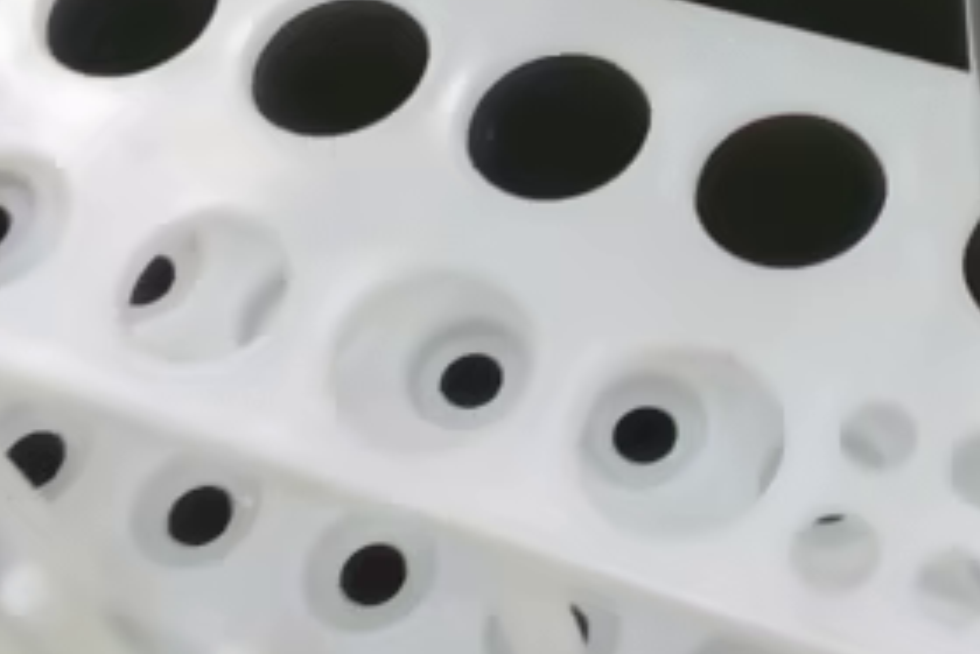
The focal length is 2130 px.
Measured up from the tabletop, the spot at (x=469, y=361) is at 0.000 m.
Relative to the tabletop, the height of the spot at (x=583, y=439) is 0.084 m.
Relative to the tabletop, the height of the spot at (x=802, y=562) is 0.086 m.
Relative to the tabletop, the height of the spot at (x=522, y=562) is 0.085 m.
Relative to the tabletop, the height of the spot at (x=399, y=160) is 0.087 m.
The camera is 0.289 m above the tabletop.
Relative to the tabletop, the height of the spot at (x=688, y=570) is 0.088 m.
